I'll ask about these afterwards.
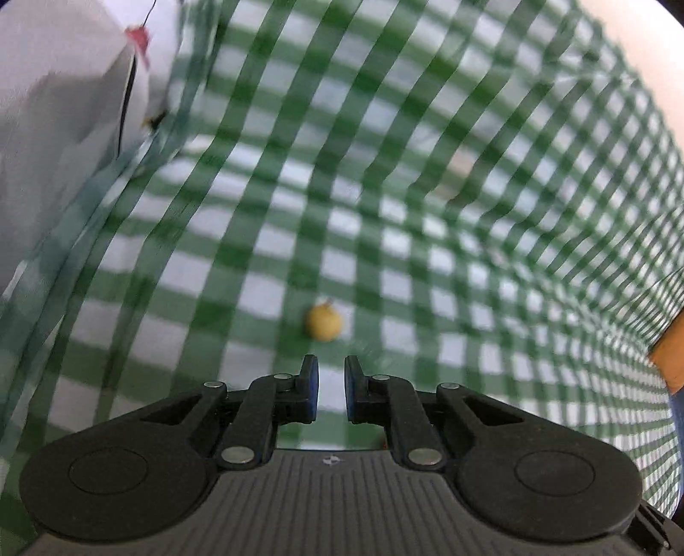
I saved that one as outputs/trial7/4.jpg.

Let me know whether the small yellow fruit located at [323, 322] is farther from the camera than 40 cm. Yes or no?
no
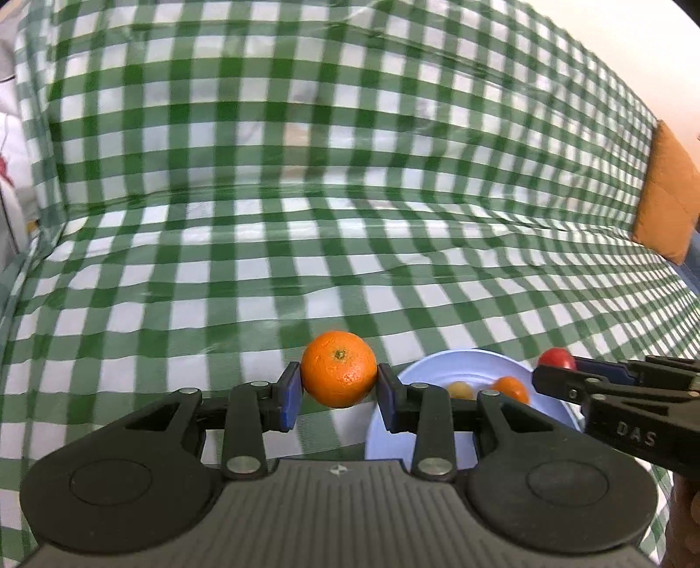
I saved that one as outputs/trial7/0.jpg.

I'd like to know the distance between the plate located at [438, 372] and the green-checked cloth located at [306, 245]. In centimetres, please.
about 19.9 cm
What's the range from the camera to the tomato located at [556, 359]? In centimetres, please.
about 16.9 cm
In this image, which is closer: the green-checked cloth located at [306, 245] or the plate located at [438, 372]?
the plate
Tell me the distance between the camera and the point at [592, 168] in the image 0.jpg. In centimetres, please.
about 54.5 cm
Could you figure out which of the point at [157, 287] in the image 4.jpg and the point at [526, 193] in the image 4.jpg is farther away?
the point at [526, 193] in the image 4.jpg
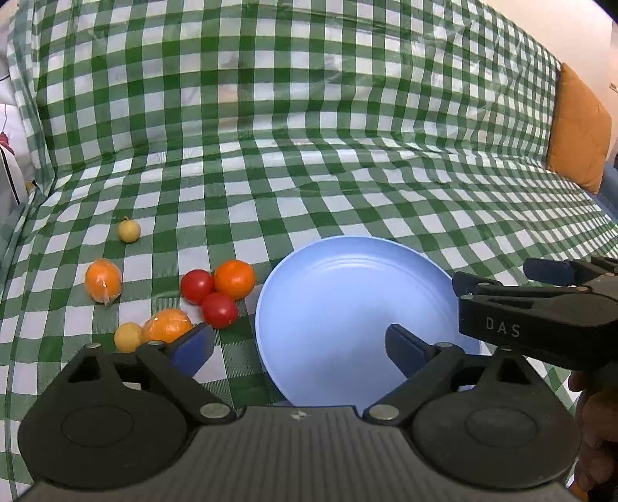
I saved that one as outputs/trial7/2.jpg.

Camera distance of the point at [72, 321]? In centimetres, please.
about 20.2 cm
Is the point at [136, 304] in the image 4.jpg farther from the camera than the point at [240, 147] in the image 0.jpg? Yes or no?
no
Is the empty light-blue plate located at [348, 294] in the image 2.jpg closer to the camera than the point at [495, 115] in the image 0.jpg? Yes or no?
yes
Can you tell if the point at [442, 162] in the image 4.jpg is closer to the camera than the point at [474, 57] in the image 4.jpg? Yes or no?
no
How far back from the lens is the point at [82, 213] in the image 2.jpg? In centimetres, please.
about 30.1 cm
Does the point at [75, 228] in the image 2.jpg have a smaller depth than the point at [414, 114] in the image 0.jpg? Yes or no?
yes
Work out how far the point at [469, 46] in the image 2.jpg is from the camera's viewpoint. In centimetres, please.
about 44.4 cm
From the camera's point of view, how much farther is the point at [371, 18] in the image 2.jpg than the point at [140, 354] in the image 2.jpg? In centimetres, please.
about 30.4 cm
